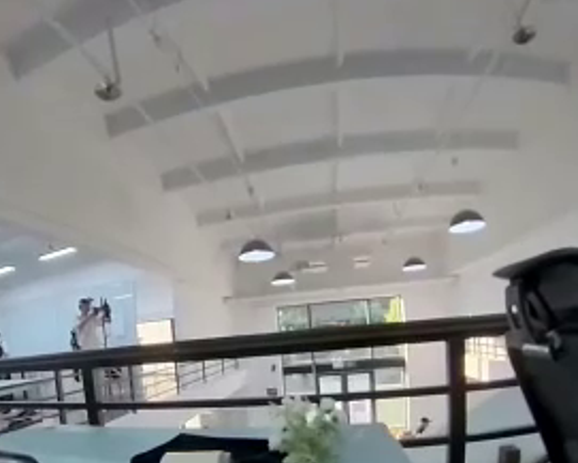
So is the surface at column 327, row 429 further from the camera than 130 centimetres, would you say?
No
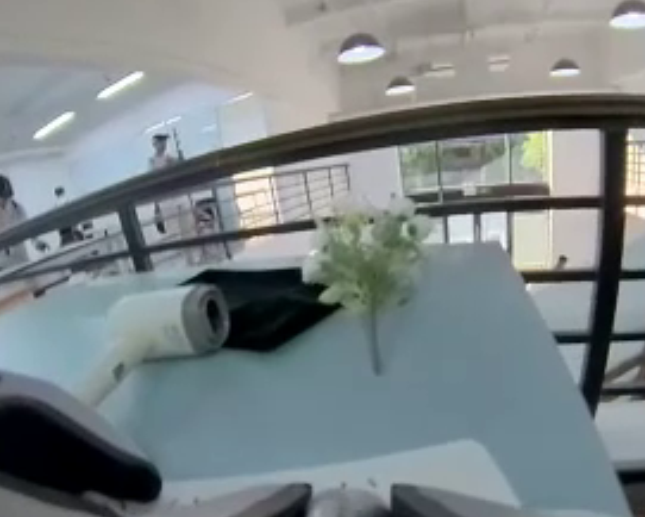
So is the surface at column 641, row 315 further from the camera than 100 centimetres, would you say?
Yes
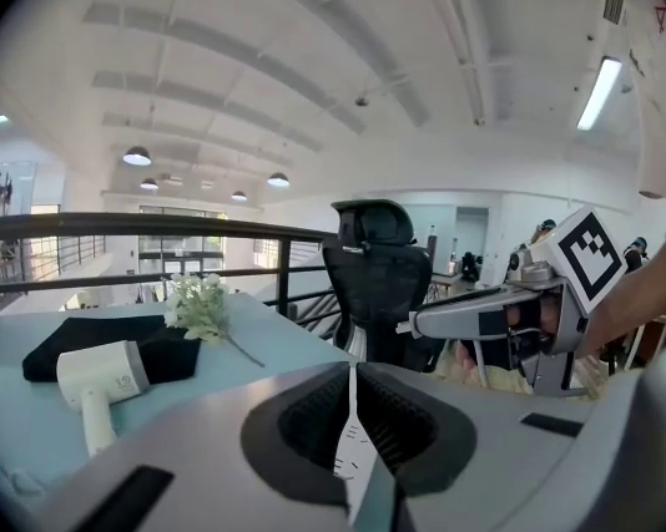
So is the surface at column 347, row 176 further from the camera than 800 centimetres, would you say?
No
